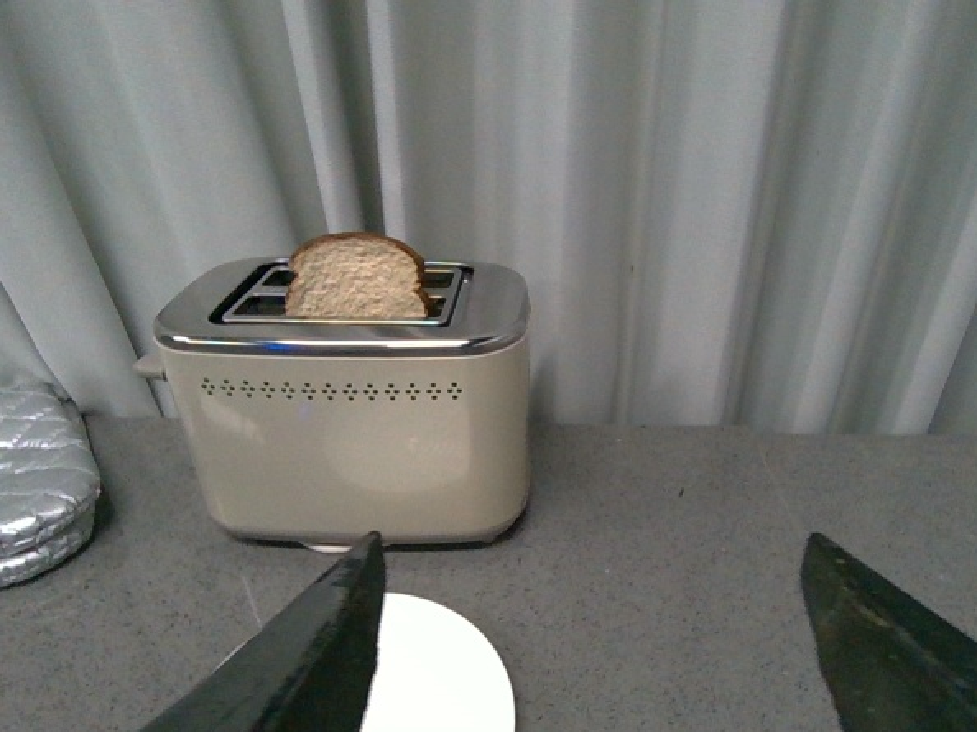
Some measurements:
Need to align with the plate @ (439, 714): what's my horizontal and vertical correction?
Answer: 60 mm to the left, then 281 mm down
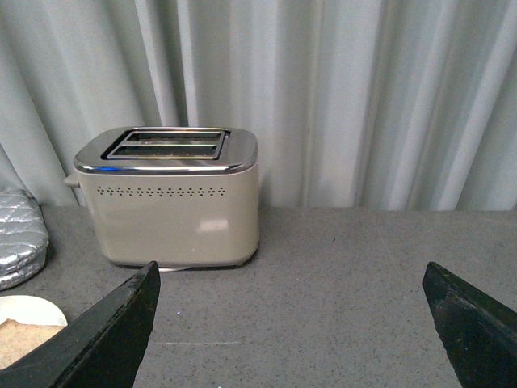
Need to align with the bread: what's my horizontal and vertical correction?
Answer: 299 mm to the left, then 273 mm down
